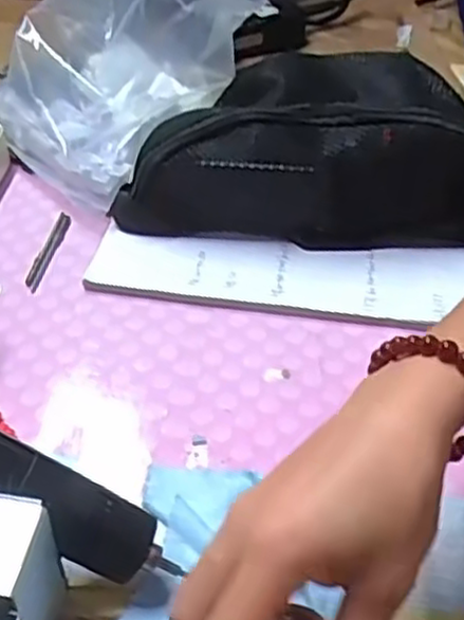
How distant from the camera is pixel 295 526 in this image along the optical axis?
0.25 meters

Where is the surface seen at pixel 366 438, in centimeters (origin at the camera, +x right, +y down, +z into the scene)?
(4.7, 4.5, 27.6)

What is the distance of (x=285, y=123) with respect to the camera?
50.9cm

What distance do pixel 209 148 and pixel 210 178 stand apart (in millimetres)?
20

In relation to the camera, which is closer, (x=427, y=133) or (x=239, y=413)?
(x=239, y=413)

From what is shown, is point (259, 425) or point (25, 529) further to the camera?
point (259, 425)

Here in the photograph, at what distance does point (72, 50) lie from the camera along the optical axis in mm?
657

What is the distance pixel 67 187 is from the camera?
0.58m

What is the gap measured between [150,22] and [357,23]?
1.057 ft

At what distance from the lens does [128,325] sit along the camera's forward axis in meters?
0.49

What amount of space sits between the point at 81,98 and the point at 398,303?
33.3 centimetres

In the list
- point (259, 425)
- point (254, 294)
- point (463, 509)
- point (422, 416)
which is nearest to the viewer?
point (422, 416)

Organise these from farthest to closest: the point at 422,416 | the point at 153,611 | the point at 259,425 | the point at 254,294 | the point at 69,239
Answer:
the point at 69,239 → the point at 254,294 → the point at 259,425 → the point at 153,611 → the point at 422,416

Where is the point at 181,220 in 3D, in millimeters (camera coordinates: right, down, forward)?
(-35, -61, 542)

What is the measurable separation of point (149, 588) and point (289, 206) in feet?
0.89

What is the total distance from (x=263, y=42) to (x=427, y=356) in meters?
0.56

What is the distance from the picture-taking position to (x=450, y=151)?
50.1 cm

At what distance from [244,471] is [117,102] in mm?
371

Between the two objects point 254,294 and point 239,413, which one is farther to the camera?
point 254,294

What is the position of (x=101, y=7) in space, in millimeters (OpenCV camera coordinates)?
(-107, -246, 653)

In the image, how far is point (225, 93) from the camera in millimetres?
588

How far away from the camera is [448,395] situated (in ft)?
0.93

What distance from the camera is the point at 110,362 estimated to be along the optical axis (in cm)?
46.2
